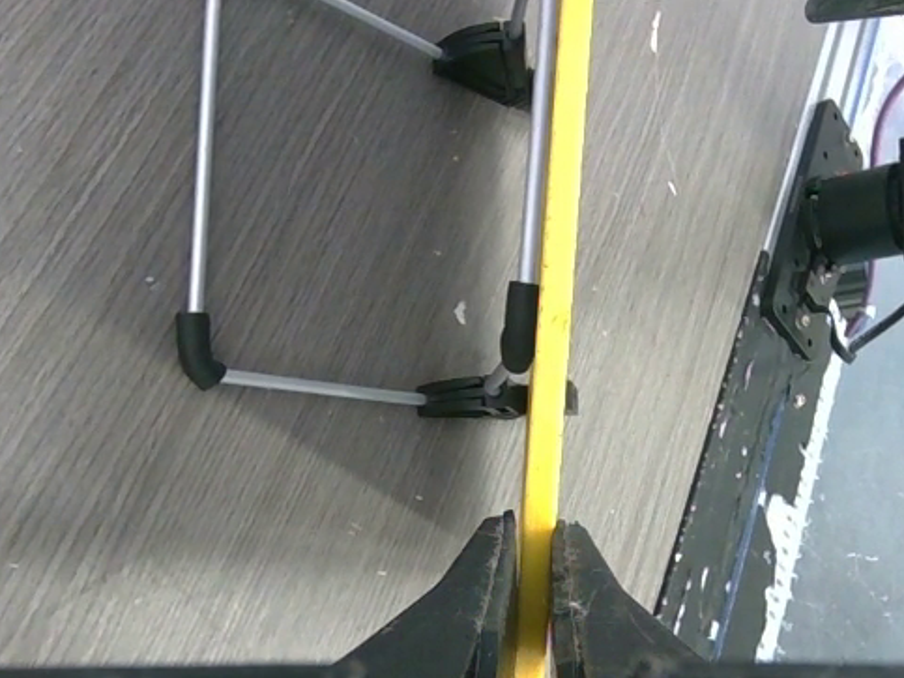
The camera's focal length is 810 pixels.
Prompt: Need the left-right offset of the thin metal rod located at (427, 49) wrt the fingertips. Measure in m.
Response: Something like 0.045 m to the left.

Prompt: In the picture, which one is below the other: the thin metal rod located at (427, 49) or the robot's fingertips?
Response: In the picture, the robot's fingertips are below the thin metal rod located at (427, 49).

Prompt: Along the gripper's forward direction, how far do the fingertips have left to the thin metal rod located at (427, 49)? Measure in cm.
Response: Roughly 26.5 cm.

